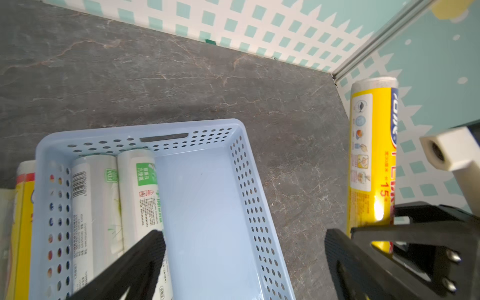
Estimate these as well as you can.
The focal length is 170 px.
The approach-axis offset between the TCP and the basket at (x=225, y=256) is 112 millimeters.
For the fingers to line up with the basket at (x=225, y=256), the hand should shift 27 millimeters left.
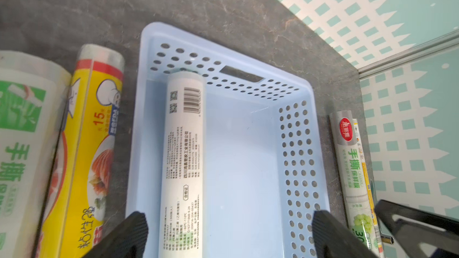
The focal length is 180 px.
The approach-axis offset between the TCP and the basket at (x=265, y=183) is 163 millimeters.
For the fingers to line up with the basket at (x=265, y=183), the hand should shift 65 millimeters right.
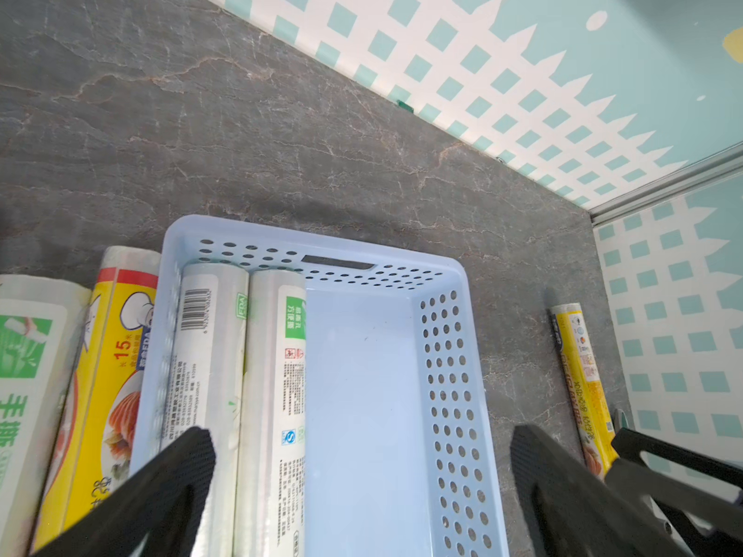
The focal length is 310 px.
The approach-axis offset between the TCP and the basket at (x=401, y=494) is 111 millimeters.
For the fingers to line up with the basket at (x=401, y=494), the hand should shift 42 millimeters right.
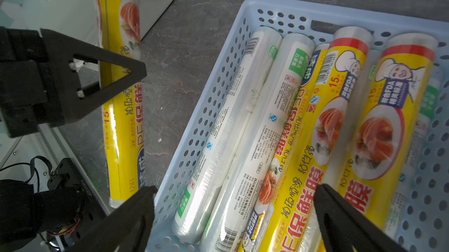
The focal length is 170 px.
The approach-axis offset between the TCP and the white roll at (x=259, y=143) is 109 millimeters.
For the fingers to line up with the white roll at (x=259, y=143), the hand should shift 32 millimeters right.
